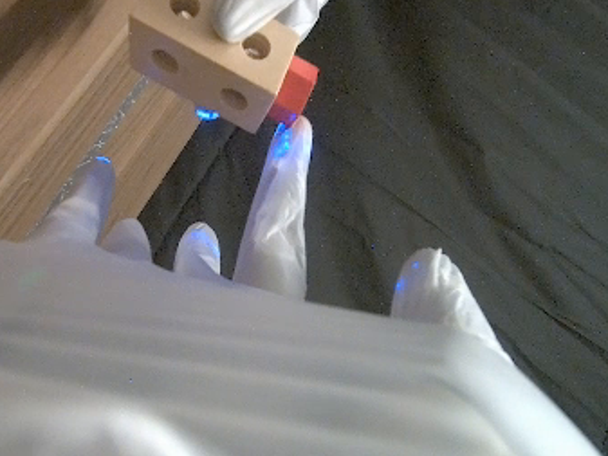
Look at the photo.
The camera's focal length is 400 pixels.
true distance the wooden block at 204,47 to the spot at 165,145: 41 cm.
depth reading for the wooden block at 204,47: 14 cm.
depth at the spot at 33,134: 24 cm.
less depth (the spot at 165,145 vs the spot at 587,94): The spot at 165,145.
the spot at 587,94 / the spot at 125,208 distance: 88 cm.
the spot at 33,134 ↔ the spot at 386,127 distance: 60 cm.
